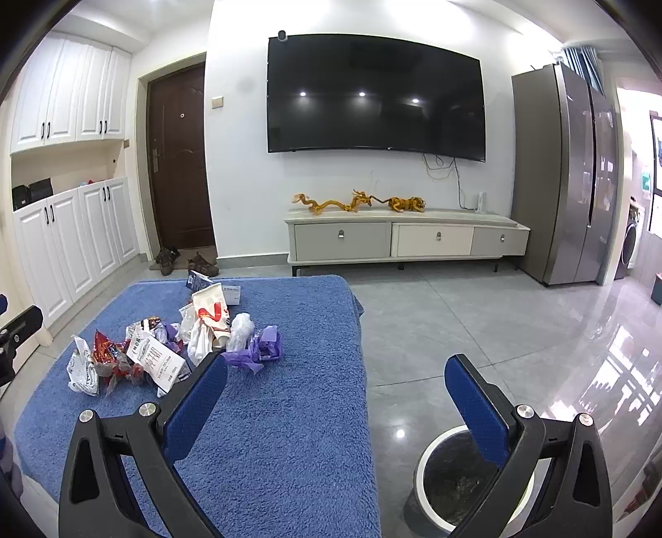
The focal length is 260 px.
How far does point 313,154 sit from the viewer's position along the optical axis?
1533 mm

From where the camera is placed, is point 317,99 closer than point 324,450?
No

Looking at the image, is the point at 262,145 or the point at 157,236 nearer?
the point at 262,145

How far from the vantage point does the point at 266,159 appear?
1528 mm

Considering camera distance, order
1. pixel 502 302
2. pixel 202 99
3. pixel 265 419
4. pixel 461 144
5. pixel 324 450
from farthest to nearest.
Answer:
pixel 202 99 > pixel 461 144 > pixel 502 302 > pixel 265 419 > pixel 324 450

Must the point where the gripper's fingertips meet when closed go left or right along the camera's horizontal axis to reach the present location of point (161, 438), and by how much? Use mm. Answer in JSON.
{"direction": "left", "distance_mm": 56}

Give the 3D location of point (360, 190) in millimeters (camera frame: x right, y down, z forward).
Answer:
(169, -615, 1657)

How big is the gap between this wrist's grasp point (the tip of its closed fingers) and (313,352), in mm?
239

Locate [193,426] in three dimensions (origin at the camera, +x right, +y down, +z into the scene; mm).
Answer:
(-53, 54, 73)

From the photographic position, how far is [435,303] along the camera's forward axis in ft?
4.40

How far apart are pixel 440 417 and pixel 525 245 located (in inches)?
64.74

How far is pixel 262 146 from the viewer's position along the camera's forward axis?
1.49 meters

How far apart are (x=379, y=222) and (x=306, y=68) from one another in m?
1.14

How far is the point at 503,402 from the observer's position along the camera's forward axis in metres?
0.07

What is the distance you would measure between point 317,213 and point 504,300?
1295 millimetres

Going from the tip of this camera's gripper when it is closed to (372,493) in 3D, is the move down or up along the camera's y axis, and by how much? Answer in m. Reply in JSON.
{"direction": "down", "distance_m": 0.161}

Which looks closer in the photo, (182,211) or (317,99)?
(317,99)

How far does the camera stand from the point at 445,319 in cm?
120.2

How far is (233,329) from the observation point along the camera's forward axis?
34.4 cm

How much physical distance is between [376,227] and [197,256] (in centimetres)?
131.6

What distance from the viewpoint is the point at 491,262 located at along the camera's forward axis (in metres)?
1.88

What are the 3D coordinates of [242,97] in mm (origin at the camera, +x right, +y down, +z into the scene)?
(-633, -1254, 1317)

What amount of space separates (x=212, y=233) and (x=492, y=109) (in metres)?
2.81

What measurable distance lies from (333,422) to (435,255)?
154.5cm

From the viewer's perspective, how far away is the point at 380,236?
1524mm

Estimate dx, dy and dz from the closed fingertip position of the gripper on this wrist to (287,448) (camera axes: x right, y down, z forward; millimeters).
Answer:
(-51, 137, 91)

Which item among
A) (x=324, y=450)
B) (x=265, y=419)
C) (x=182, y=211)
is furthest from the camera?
(x=182, y=211)
